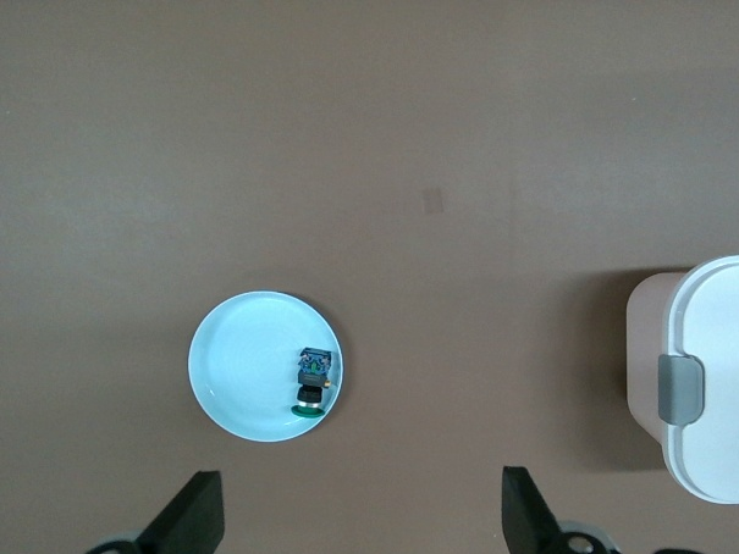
**Question:** Compute the distance along the gripper's forward axis from the finger tips to the light blue plate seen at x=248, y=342.
A. 85.6 cm
B. 41.1 cm
C. 59.3 cm
D. 28.4 cm
**Answer:** B

**Question:** How far apart are the jaw tips and the white container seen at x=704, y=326?
A. 19.3 cm
B. 38.7 cm
C. 9.6 cm
D. 4.8 cm
**Answer:** B

**Question:** What's the left-right separation from the fingertips to the light blue plate?
A. 16.8 cm to the right
B. 16.8 cm to the left
**Answer:** B

